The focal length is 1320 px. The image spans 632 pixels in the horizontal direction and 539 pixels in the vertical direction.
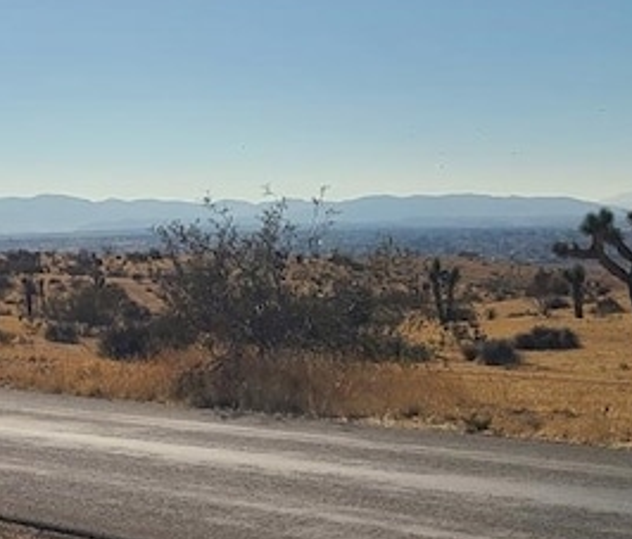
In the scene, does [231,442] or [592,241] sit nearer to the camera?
[231,442]

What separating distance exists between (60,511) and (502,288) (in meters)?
70.4

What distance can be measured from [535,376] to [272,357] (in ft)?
30.9

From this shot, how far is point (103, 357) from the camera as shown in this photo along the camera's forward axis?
32081 mm

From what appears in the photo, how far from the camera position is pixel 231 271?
2534 cm

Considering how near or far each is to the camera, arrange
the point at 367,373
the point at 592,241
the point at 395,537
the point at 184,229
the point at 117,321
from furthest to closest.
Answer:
the point at 117,321
the point at 592,241
the point at 184,229
the point at 367,373
the point at 395,537

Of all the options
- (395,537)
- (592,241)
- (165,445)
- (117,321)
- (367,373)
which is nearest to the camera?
(395,537)

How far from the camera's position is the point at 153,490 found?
1279cm

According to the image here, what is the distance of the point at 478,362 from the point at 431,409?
16.8 m

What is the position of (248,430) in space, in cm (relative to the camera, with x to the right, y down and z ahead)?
(-89, 211, 1739)

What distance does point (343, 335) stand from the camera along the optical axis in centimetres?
2481

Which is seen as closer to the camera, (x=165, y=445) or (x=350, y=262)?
(x=165, y=445)

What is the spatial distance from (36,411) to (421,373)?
632 cm

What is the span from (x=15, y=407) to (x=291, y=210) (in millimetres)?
8427

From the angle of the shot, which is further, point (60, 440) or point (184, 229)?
point (184, 229)

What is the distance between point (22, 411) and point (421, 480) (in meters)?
8.04

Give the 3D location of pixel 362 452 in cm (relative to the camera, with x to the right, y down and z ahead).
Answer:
(51, 207, 1529)

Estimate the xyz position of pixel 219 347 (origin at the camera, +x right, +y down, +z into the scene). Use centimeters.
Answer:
(-184, 149, 2521)

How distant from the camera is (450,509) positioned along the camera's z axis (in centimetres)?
1181

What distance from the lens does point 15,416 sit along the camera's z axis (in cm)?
1873

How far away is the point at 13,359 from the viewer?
99.7 feet

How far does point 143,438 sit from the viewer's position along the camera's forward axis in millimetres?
16576

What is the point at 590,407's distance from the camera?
2163cm
